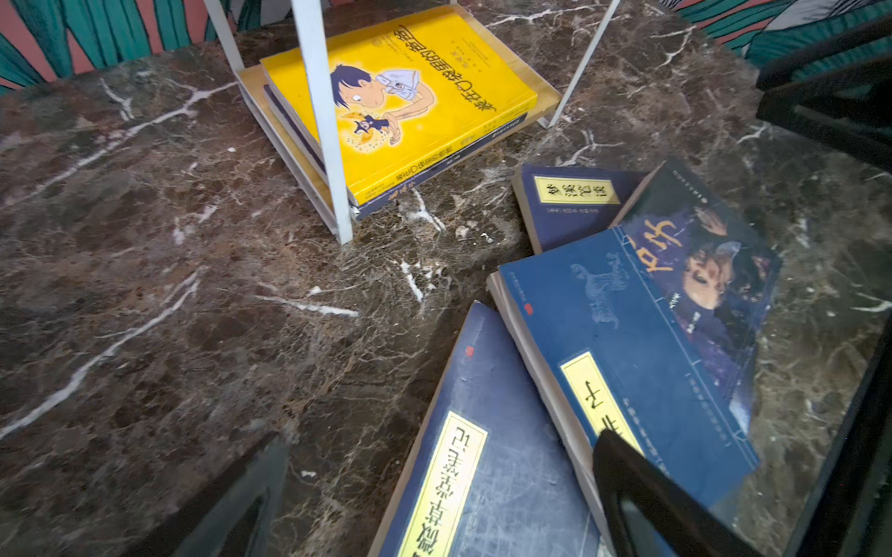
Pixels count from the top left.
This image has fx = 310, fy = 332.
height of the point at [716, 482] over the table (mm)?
38 millimetres
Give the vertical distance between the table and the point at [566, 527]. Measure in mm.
22 millimetres
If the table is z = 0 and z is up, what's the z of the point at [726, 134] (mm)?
0 millimetres
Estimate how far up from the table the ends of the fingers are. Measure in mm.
151 millimetres
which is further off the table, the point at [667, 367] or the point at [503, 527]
the point at [667, 367]
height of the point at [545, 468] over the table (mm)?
23 millimetres
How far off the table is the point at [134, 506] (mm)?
0 millimetres
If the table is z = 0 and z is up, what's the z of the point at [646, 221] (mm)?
41 millimetres
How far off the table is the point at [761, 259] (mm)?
31 millimetres
